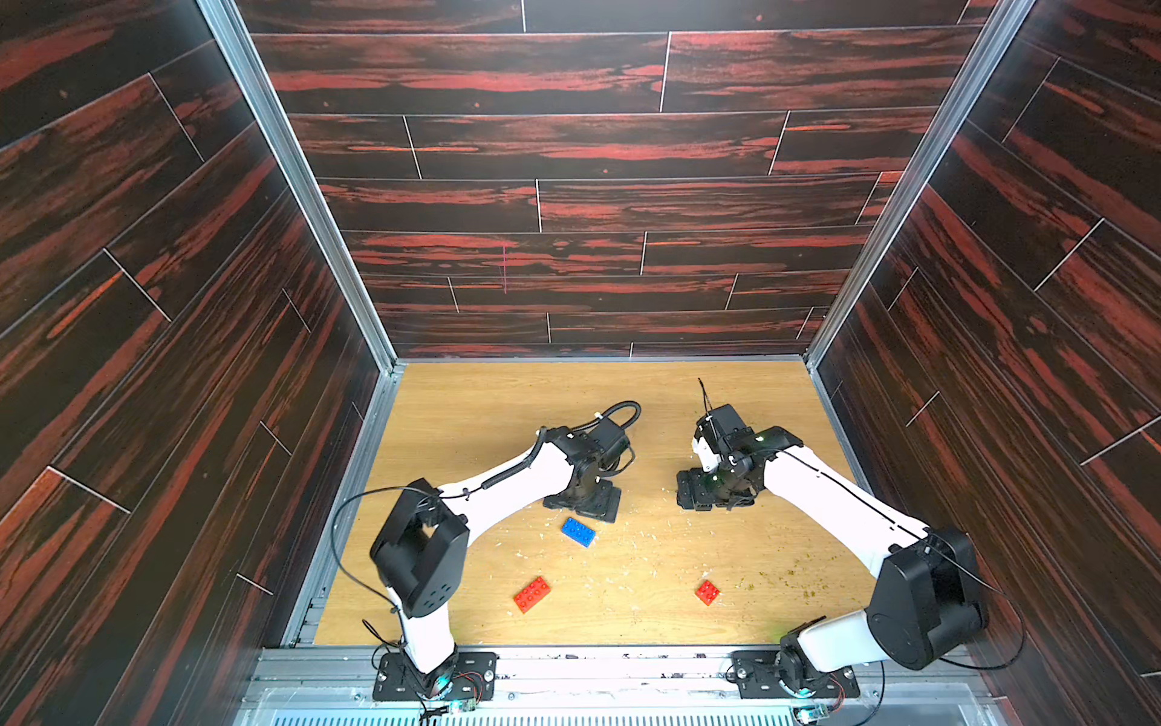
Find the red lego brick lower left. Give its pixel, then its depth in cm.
(534, 593), 82.9 cm
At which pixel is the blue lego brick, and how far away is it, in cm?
(572, 529), 90.3 cm
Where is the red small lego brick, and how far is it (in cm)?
(708, 593), 82.5 cm
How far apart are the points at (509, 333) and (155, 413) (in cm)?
72.8
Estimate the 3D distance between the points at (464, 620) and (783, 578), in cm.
61.2
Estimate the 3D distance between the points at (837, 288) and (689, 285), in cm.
36.9
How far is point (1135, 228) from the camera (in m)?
0.53
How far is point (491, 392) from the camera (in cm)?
116.9
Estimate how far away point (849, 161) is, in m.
0.85
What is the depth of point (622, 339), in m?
1.19
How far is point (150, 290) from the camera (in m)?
0.58
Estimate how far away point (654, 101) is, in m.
0.76
